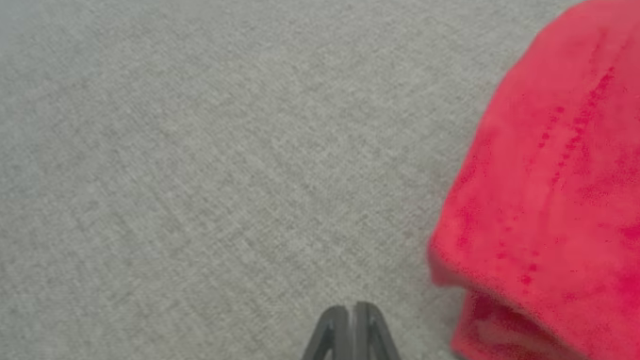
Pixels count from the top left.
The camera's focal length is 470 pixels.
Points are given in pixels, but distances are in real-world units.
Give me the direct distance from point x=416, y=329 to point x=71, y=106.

0.153 m

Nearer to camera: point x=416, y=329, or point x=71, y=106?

point x=416, y=329

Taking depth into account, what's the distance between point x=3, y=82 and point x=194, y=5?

0.086 m

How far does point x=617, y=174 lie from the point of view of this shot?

0.078 m

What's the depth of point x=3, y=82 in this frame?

0.204 m

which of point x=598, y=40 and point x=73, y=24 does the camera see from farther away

point x=73, y=24

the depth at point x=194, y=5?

0.228 m

